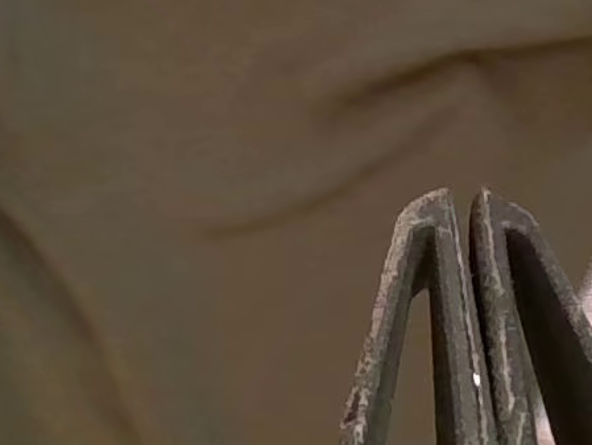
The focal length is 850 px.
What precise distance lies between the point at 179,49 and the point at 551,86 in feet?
0.35

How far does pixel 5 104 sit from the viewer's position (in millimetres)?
271

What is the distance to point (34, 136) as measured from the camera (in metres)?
0.27

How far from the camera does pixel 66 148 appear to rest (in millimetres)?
265

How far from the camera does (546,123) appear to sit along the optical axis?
0.706 ft

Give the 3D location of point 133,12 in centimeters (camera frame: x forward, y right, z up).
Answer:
(25.8, -4.7, 6.2)

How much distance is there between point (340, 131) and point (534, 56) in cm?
5.3

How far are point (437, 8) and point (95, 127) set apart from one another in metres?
0.11

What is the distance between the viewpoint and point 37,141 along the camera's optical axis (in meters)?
0.27

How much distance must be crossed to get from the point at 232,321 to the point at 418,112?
7.4 cm

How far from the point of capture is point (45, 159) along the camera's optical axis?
0.877 feet

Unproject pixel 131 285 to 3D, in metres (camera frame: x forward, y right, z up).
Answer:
(0.239, -0.044, -0.017)

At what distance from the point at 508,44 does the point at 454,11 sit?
16mm

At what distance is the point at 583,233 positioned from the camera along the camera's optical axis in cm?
21.4

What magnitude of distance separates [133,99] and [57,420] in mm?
102

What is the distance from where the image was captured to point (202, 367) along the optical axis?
0.766 feet

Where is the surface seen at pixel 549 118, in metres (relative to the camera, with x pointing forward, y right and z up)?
(0.215, 0.066, 0.027)

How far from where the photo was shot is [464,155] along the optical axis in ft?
0.71
